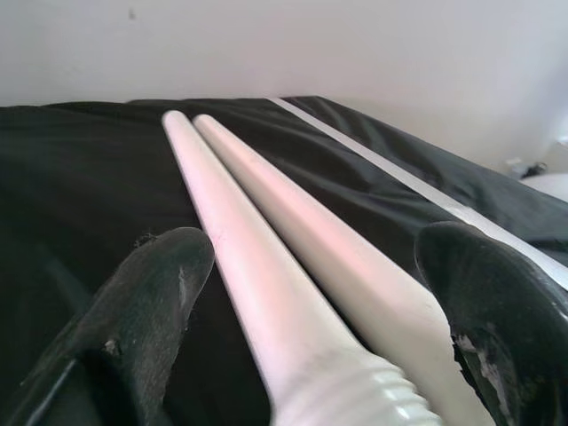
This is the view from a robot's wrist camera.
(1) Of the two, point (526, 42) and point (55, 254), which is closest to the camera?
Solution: point (55, 254)
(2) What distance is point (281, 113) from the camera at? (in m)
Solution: 0.552 metres
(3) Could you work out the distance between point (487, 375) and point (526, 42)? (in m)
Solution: 0.966 metres
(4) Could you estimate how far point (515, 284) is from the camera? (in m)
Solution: 0.066 metres
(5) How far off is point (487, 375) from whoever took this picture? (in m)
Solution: 0.070 metres
